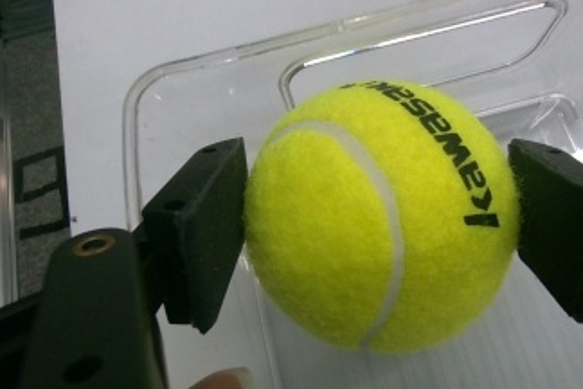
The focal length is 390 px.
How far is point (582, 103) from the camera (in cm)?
16.6
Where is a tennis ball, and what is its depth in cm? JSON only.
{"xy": [380, 215], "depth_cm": 6.3}
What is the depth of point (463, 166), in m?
0.067
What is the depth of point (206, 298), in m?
0.077
